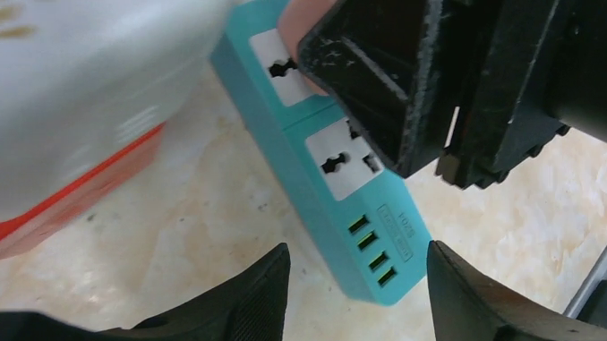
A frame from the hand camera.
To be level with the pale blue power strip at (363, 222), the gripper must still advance 3.6 cm.
